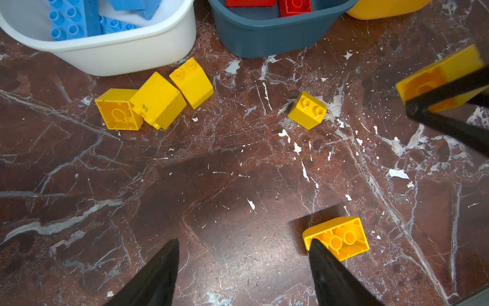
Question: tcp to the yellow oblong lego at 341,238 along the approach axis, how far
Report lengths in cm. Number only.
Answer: 5.9

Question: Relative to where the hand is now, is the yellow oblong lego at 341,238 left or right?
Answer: right

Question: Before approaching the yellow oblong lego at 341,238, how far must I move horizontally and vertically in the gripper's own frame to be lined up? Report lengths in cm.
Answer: right by 10.3 and down by 6.8

